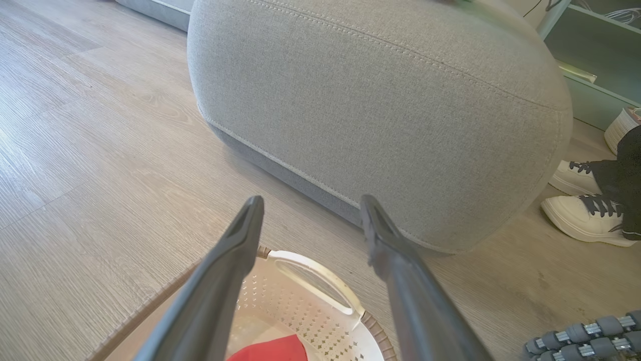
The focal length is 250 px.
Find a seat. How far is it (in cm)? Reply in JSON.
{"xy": [381, 101], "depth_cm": 27.6}
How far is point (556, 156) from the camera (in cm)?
24.7
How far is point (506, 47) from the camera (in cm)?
26.1
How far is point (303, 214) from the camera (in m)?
0.495
